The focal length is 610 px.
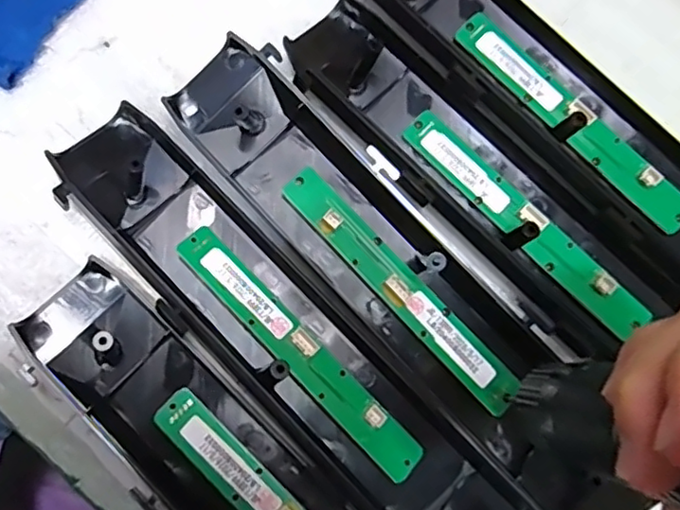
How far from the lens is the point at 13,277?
0.263 meters

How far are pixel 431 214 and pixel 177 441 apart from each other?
0.155 meters

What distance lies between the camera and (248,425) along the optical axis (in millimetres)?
270

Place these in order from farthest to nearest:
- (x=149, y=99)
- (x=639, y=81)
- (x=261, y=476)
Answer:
(x=639, y=81) > (x=149, y=99) > (x=261, y=476)

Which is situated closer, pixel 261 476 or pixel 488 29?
pixel 261 476

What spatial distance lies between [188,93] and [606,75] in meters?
0.211

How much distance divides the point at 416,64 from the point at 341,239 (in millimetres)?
96

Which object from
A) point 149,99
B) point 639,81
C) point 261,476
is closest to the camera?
point 261,476

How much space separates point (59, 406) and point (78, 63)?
16.6cm

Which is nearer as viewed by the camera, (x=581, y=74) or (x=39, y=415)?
(x=39, y=415)

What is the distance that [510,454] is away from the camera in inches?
11.10

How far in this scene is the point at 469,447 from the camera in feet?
0.929

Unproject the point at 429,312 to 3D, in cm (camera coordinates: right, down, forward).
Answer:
(3.9, 2.5, 28.3)

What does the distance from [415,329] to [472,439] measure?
0.054 metres

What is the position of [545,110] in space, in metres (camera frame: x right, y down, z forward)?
(0.098, -0.071, 0.303)

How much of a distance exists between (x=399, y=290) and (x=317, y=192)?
0.190 ft

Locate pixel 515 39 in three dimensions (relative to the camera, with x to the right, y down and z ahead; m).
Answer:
(0.087, -0.108, 0.309)

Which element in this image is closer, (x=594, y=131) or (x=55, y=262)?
(x=55, y=262)

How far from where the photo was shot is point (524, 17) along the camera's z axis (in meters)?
0.317

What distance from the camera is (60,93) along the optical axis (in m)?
0.285

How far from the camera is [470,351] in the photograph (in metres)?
0.283

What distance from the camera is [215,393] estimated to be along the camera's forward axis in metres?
0.270

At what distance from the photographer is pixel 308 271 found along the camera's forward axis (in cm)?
28.4
